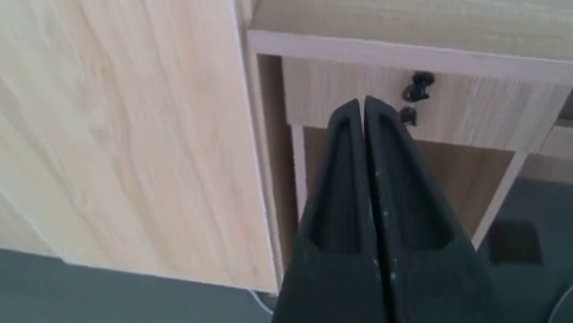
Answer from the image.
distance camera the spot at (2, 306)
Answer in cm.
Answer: 99.1
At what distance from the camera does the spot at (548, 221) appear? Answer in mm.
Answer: 1135
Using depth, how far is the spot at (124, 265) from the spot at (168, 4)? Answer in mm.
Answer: 652
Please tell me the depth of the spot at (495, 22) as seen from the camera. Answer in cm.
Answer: 45.3
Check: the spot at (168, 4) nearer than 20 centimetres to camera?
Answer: Nope
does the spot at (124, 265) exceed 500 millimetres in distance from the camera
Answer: Yep
